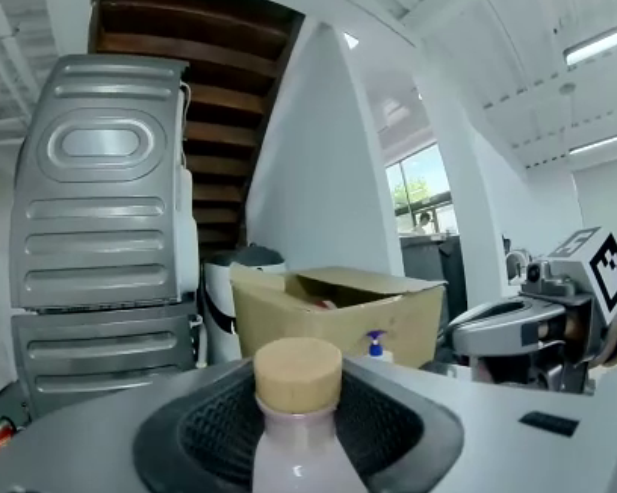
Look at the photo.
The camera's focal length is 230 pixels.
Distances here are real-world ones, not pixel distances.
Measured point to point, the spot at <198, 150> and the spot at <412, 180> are 5.63 m apart.
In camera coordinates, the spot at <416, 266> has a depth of 1.26 m.
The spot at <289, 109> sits 1.60 m from the camera.
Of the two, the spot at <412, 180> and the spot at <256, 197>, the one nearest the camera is the spot at <256, 197>.
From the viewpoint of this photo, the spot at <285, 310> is 0.51 m away.
